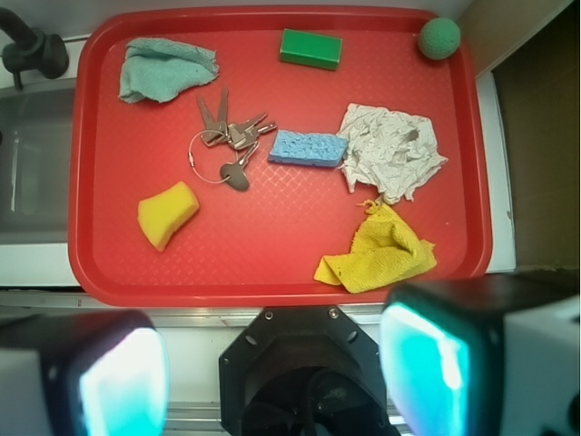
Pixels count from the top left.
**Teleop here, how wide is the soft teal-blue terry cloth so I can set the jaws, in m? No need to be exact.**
0.06 m

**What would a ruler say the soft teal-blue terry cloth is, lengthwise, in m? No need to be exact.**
0.10 m

